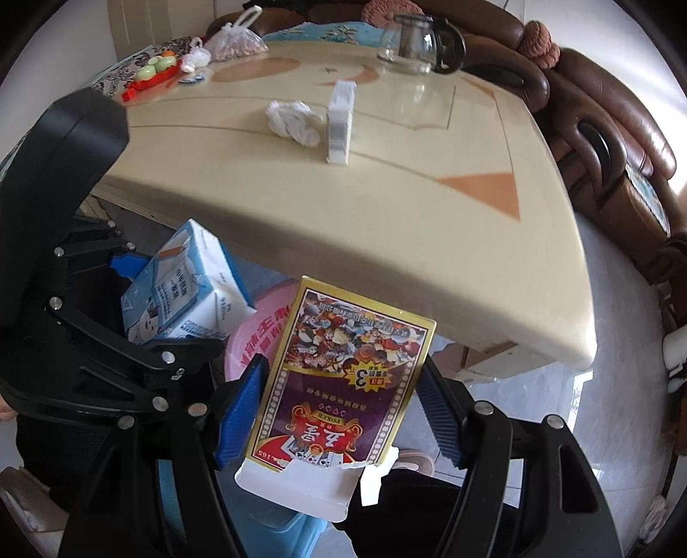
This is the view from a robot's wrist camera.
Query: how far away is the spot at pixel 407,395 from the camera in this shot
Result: Estimated at 0.099 metres.
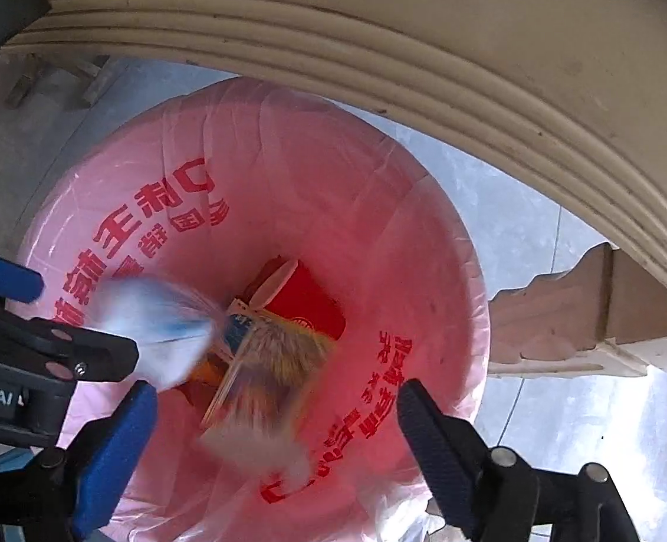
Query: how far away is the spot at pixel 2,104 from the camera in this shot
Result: Estimated at 0.471 metres.
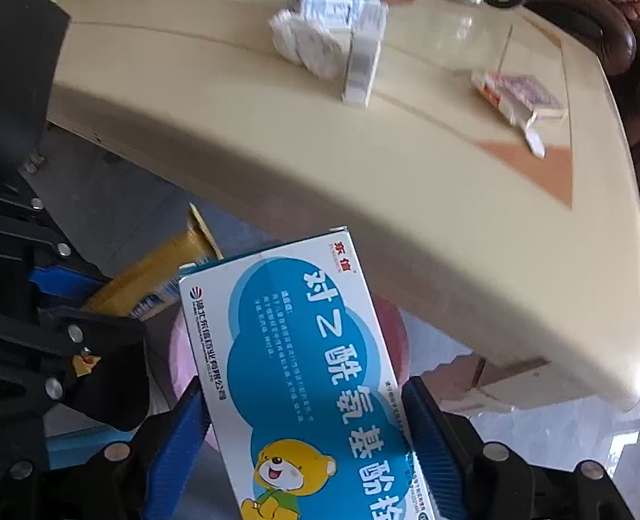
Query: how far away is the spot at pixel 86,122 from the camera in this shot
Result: Estimated at 0.277 metres.
